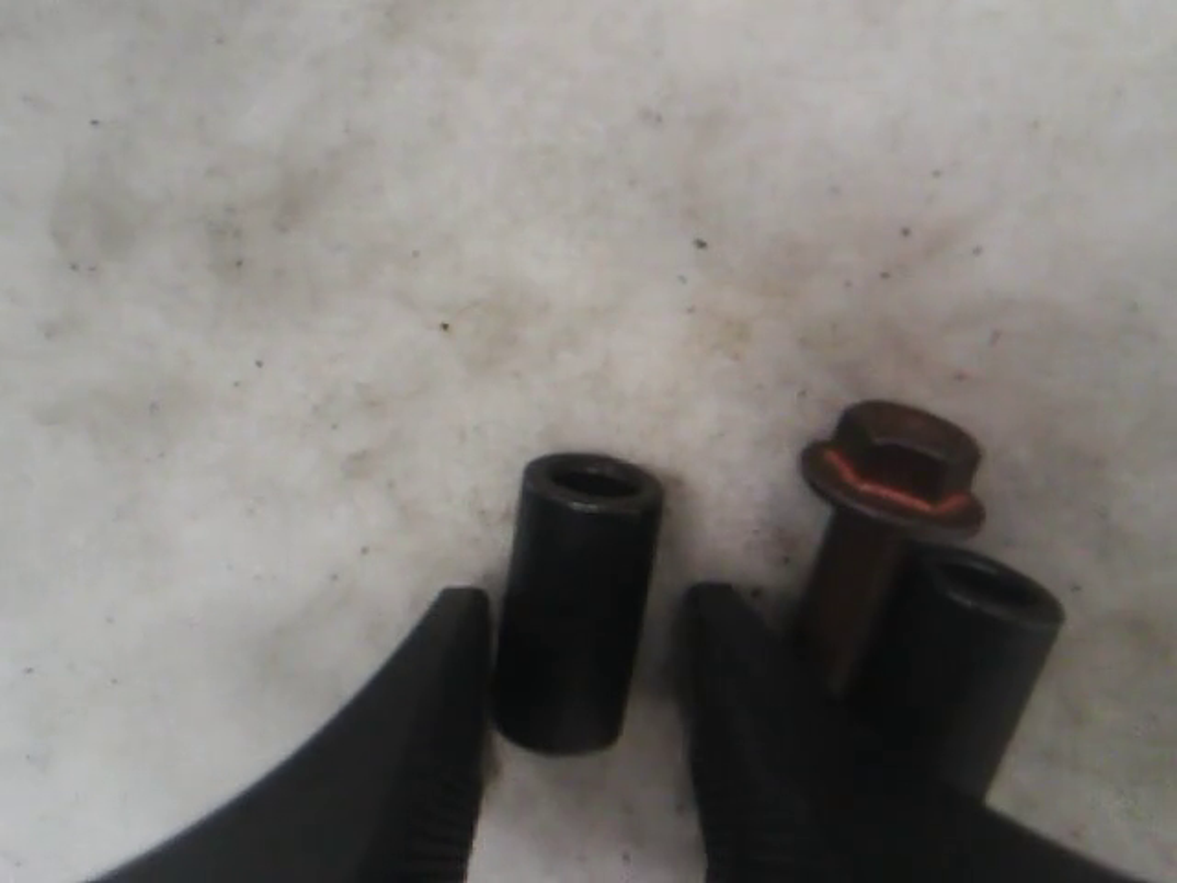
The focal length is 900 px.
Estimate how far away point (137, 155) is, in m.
0.11
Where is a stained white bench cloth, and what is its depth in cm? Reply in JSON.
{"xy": [278, 278], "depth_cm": 11.6}
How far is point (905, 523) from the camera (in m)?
0.09
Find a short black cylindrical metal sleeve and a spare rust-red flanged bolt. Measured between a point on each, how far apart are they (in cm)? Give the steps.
Short black cylindrical metal sleeve: at (583, 550), depth: about 10.2 cm
Spare rust-red flanged bolt: at (887, 481), depth: about 9.5 cm
Difference across the image: about 3.3 cm
Depth difference = 10.2 - 9.5 = 0.7 cm
Straight-line distance = sqrt(difference across the image^2 + depth difference^2) = sqrt(3.3^2 + 0.7^2) = 3.4 cm
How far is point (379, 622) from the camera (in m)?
0.13
